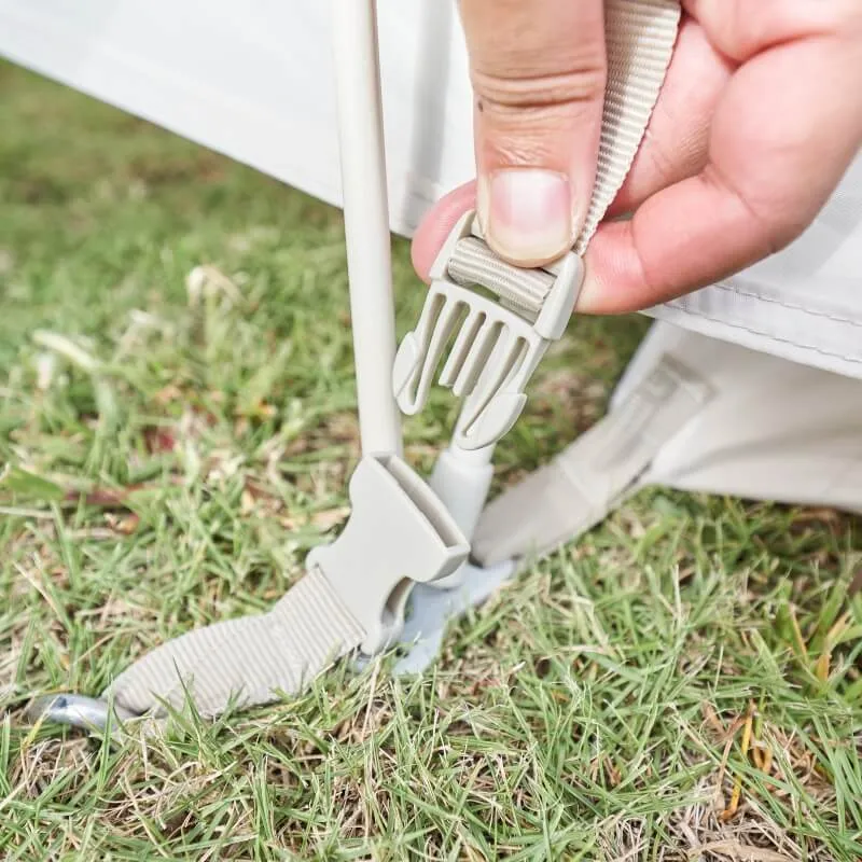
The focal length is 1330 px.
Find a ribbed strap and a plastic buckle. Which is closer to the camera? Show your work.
Ribbed strap: pixel (244, 656), depth ≈ 26.5 cm
Plastic buckle: pixel (481, 346), depth ≈ 23.6 cm
Comparison: 23.6 < 26.5
Closer to the camera: plastic buckle
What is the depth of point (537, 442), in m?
0.338
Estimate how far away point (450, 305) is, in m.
0.238
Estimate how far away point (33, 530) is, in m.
0.299
